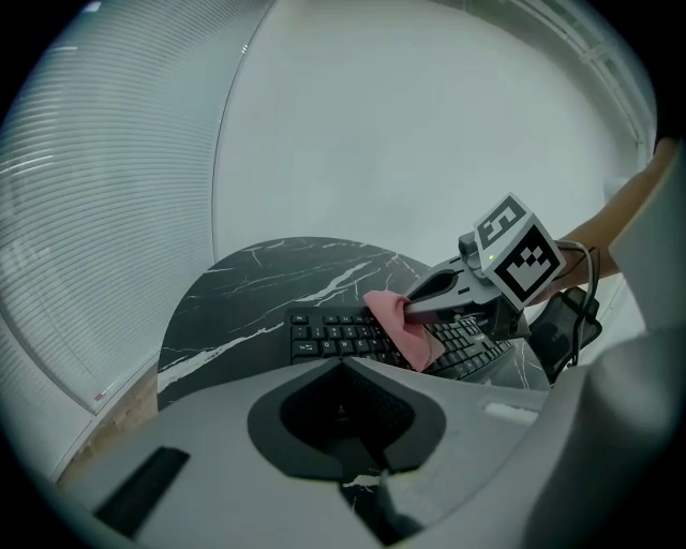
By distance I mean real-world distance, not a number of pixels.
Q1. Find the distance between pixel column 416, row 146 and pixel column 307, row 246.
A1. Measured point to point, pixel column 416, row 146 and pixel column 307, row 246 are 74.5 cm apart.

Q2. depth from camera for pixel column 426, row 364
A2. The distance between the lens and pixel column 426, row 364 is 16.1 cm.

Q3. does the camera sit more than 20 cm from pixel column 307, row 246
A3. Yes

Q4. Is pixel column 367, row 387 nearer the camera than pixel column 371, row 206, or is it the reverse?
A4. Looking at pixel column 367, row 387 and pixel column 371, row 206, the camera sits closer to pixel column 367, row 387.

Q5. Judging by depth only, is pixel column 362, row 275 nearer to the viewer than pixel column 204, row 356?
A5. No

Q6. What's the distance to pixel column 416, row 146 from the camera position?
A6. By my estimate, pixel column 416, row 146 is 63.7 cm from the camera.

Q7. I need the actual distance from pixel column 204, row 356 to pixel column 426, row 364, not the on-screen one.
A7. The distance of pixel column 204, row 356 from pixel column 426, row 364 is about 24.0 cm.

